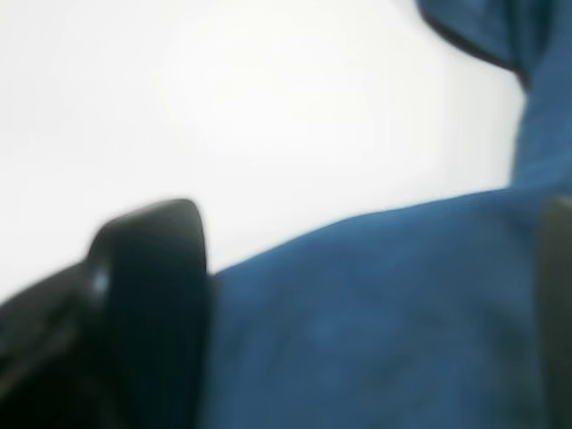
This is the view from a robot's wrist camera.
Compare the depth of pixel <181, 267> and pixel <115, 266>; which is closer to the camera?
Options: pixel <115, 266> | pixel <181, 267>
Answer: pixel <115, 266>
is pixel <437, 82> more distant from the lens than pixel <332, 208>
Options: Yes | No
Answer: Yes
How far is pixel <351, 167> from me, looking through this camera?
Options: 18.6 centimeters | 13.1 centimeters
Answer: 18.6 centimeters
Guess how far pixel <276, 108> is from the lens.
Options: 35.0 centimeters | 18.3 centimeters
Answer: 18.3 centimeters
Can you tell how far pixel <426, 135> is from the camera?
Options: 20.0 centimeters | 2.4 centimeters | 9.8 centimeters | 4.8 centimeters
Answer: 20.0 centimeters
